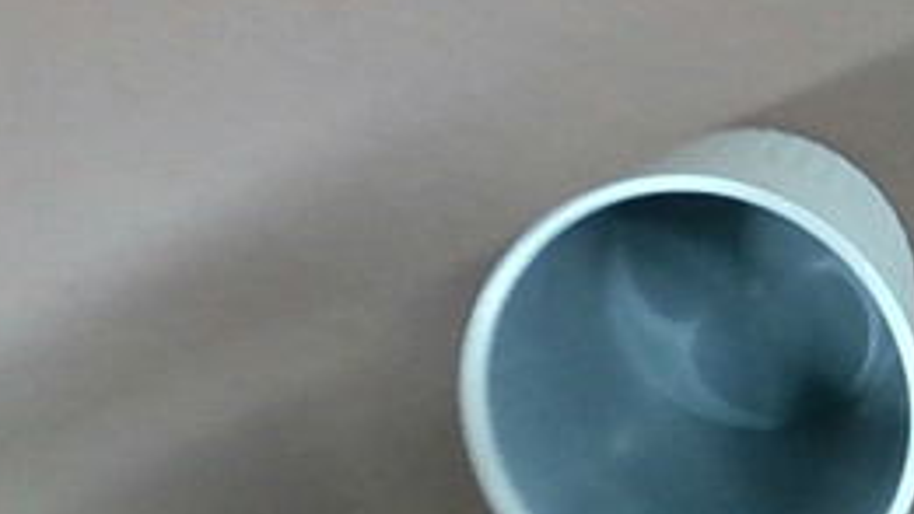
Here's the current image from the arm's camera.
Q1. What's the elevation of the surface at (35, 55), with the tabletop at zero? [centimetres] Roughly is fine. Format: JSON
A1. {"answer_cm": 0}

